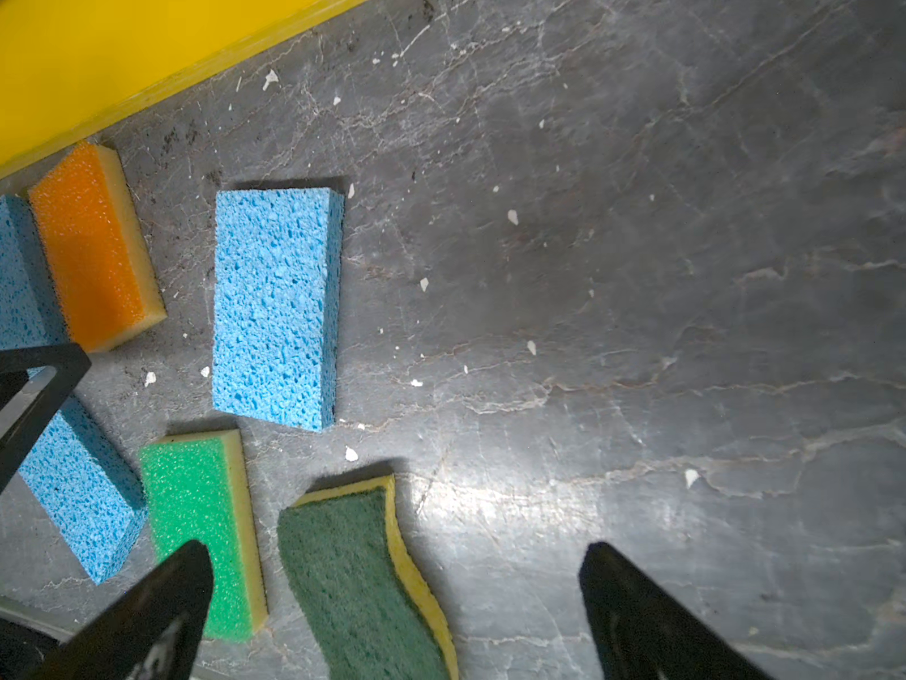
Discarding the one that sits higher in the picture, which of the green sponge at column 193, row 466 or the scourer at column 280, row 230 is kept? -> the green sponge
If this photo were mirrored horizontally, on which side of the gripper would the orange sponge at column 91, row 237 appear, left or right? -> right
If the scourer were turned to face the orange sponge at column 91, row 237, would it be facing to the left or right in the photo? -> left
Going to the scourer and then back again, does the gripper move leftward first, in the camera's view? -> yes
